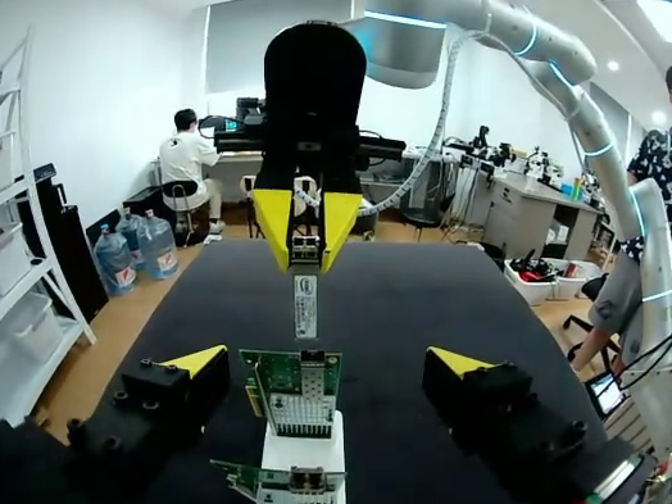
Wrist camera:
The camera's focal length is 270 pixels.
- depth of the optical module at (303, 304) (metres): 0.133
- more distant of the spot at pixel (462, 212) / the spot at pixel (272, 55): spot at pixel (462, 212)
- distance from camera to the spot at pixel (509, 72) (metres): 2.134
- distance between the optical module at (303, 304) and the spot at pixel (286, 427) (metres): 0.146
